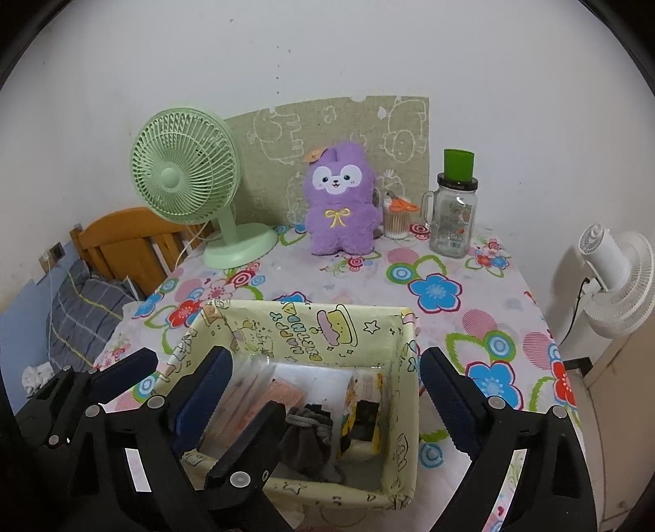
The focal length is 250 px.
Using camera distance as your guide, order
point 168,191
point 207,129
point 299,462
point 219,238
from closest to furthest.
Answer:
1. point 299,462
2. point 207,129
3. point 168,191
4. point 219,238

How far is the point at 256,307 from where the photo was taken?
227mm

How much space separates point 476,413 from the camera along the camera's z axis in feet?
0.21

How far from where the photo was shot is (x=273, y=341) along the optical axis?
248 mm

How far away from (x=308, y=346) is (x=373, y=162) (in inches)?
16.16

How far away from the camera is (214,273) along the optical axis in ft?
1.54

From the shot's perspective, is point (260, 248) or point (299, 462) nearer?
point (299, 462)

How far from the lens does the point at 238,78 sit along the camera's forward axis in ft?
1.30

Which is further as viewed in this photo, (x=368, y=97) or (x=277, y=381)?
(x=368, y=97)

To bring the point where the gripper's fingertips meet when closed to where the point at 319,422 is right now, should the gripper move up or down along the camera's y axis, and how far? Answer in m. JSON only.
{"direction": "down", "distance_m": 0.080}

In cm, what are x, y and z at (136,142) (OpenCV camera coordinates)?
(-32.1, -23.5, 28.9)

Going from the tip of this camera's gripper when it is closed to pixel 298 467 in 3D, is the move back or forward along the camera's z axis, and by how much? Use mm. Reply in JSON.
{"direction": "forward", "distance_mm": 27}

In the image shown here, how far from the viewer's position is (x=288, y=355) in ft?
0.84

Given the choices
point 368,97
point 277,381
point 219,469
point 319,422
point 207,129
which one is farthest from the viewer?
point 368,97

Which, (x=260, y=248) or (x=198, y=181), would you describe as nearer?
(x=198, y=181)

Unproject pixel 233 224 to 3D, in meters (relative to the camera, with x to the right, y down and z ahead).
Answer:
(-0.194, -0.118, 0.503)

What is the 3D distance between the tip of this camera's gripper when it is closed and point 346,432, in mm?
89

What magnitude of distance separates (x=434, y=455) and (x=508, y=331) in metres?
0.20

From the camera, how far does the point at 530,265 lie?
0.52 metres

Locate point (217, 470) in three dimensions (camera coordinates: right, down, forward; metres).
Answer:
(-0.037, 0.065, 0.062)

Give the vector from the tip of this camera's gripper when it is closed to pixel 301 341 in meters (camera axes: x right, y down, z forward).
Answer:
(-0.025, 0.022, 0.111)

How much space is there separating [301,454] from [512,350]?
27.3 cm

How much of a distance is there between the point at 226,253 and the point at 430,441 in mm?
472

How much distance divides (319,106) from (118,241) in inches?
34.23

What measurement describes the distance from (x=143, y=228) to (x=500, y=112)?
1.03 metres

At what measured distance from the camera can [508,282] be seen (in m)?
0.34

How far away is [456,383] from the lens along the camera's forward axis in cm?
8.0
